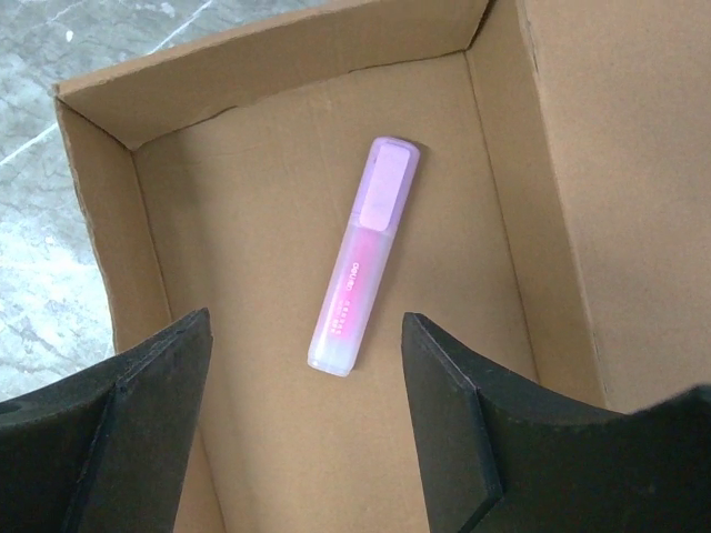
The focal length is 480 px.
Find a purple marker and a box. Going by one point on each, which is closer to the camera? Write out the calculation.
Purple marker: pixel (387, 174), depth ≈ 22.5 cm
Box: pixel (589, 252), depth ≈ 18.5 cm
Compare the depths: 18.5 < 22.5
Closer to the camera: box
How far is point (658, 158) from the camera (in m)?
0.18
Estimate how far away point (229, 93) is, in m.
0.23
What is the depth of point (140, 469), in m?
0.09
